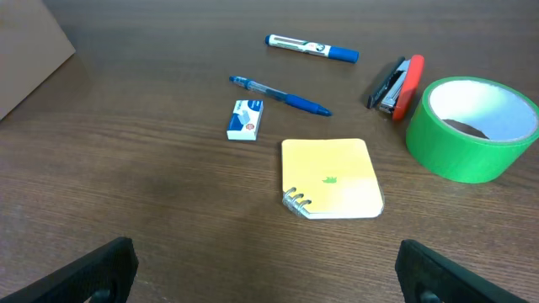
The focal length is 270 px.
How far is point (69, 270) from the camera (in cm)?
6.8
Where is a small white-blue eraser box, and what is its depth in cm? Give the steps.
Pixel: (242, 130)
Opposite edges: (232, 116), (259, 123)
Apparent size = sqrt((259 - 232)**2 + (123 - 116)**2) = 28 px
Real size ~ 3.1 cm
Depth = focal length * real size / apparent size = 270 * 3.1 / 28 = 29.9 cm
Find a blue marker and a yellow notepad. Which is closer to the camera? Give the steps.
Blue marker: pixel (335, 53), depth ~ 37.3 cm
Yellow notepad: pixel (332, 190), depth ~ 23.2 cm
Comparison: 23.2 < 37.3
Answer: yellow notepad
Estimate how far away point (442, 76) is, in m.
0.341
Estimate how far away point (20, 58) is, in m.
0.367
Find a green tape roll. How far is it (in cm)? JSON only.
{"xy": [474, 129], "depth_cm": 28.0}
